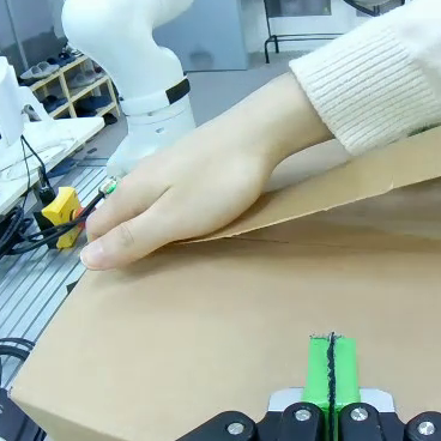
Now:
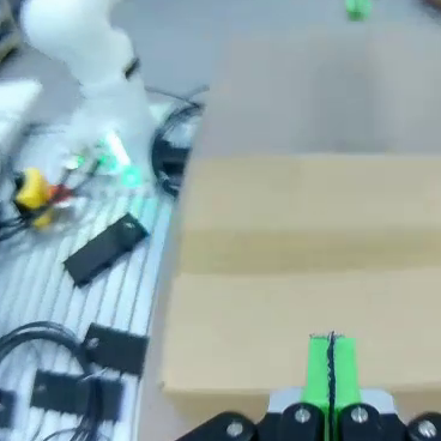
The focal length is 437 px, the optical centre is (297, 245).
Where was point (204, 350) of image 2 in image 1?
[69, 359]
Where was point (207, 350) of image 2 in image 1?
[73, 360]
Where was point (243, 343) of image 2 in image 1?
[121, 360]
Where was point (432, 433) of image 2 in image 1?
on the gripper
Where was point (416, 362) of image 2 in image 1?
out of view
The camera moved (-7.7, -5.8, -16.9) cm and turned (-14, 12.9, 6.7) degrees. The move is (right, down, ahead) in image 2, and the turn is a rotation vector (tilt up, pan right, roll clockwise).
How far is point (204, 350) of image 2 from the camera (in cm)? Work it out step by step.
Same point in image 1: (69, 359)
Lens distortion: too large to triangulate
Estimated depth ~ 34.5 cm
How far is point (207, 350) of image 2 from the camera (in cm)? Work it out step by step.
Same point in image 1: (73, 360)
Lens distortion: too large to triangulate
Estimated depth ~ 34.5 cm
